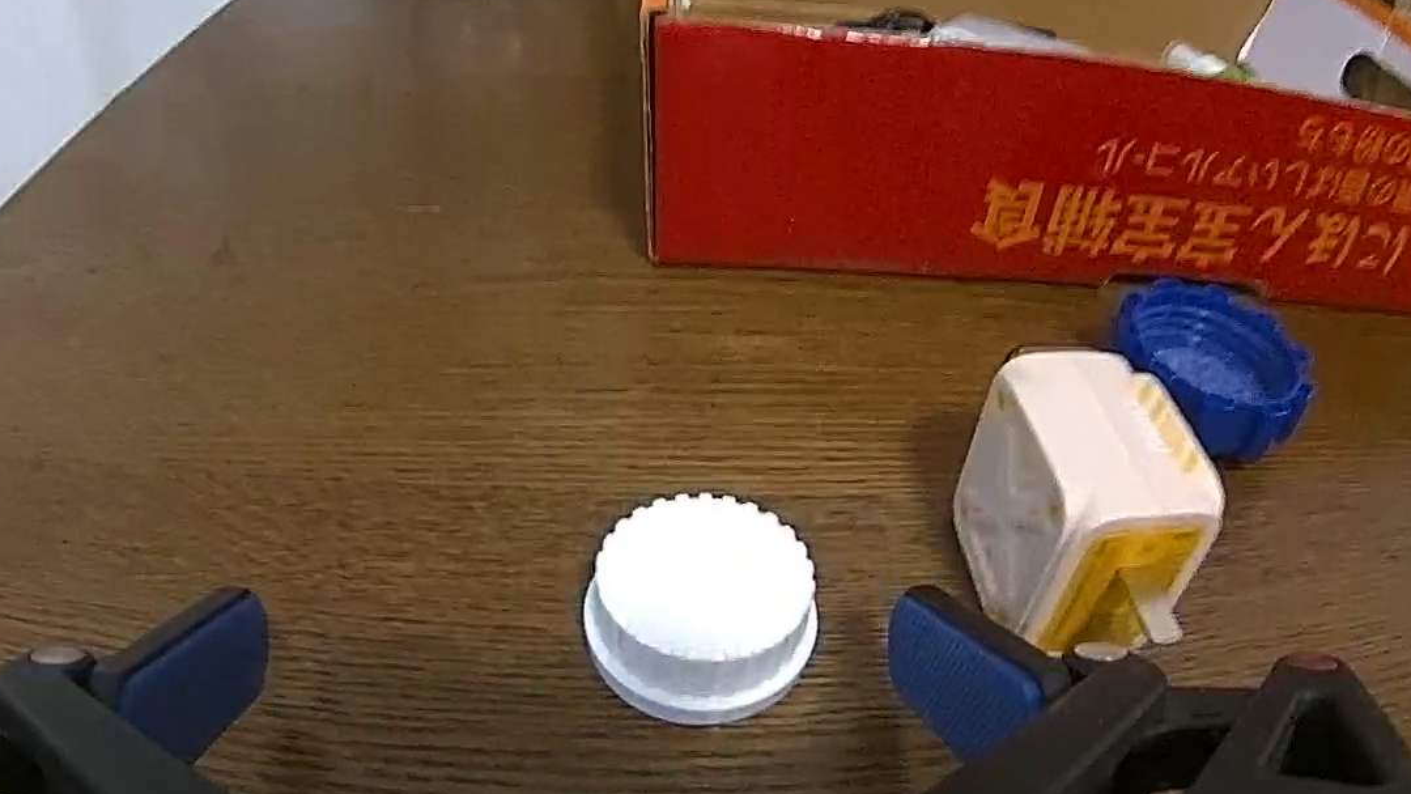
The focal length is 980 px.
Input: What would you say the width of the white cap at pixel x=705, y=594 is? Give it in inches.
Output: 1.5 inches or so.
